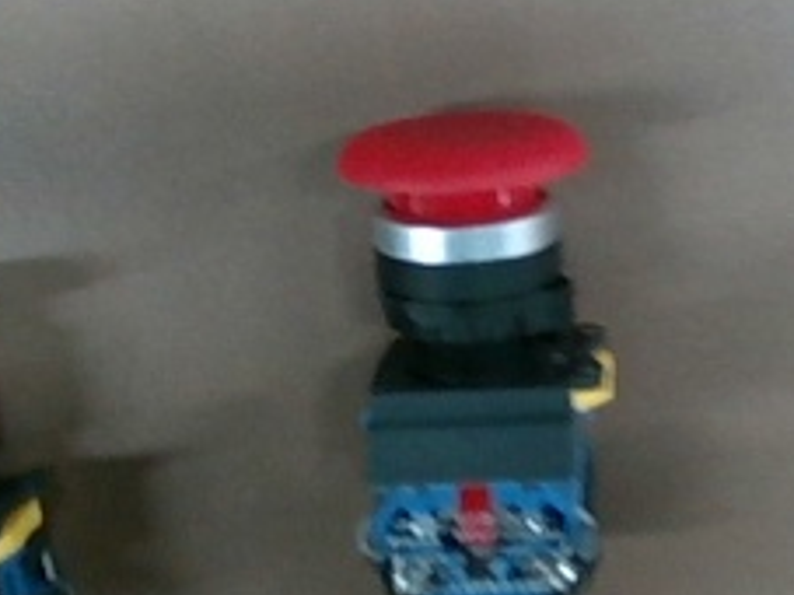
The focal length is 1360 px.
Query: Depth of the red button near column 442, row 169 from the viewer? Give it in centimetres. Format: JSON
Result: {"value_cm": 20.3}
